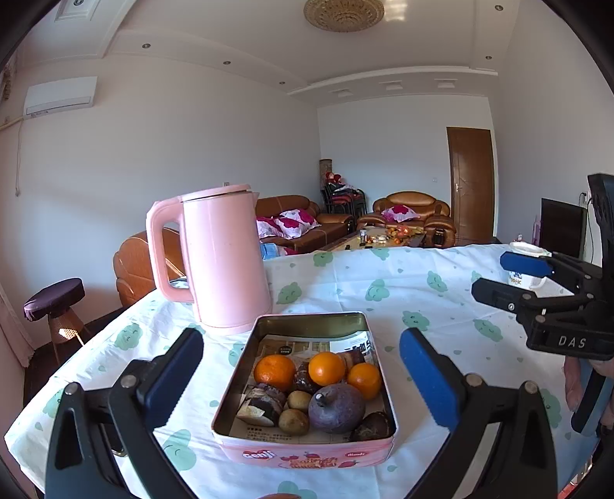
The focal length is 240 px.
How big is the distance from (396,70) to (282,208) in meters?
2.872

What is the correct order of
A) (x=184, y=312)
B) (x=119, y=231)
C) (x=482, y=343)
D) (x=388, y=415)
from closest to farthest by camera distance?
1. (x=388, y=415)
2. (x=482, y=343)
3. (x=184, y=312)
4. (x=119, y=231)

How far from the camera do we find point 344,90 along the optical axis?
140.30 inches

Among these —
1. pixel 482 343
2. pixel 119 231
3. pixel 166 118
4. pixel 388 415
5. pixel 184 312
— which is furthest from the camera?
pixel 166 118

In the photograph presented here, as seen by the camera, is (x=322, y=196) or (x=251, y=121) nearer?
(x=251, y=121)

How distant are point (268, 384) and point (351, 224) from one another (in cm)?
369.0

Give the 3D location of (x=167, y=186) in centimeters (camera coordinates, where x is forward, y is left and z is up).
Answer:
(213.9, 146.8, 68.7)

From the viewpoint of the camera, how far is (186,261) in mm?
331

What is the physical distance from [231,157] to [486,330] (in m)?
3.165

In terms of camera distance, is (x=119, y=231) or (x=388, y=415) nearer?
(x=388, y=415)

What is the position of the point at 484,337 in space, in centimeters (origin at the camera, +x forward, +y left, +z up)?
(26.3, -26.8, -12.7)

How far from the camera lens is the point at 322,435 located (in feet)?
0.557

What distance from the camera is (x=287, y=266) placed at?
19.87 inches

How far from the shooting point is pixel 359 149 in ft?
14.040

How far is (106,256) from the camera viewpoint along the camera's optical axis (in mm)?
1621

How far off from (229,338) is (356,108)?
488.9 centimetres

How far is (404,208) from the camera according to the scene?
11.292ft

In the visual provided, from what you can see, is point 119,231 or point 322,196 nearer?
point 119,231

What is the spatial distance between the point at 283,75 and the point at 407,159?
8.491 feet

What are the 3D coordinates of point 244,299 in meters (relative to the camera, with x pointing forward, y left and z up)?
(0.356, 0.097, -0.077)

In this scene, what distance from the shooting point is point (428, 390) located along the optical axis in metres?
0.069

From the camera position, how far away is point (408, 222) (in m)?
3.201

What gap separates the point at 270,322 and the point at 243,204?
0.579ft
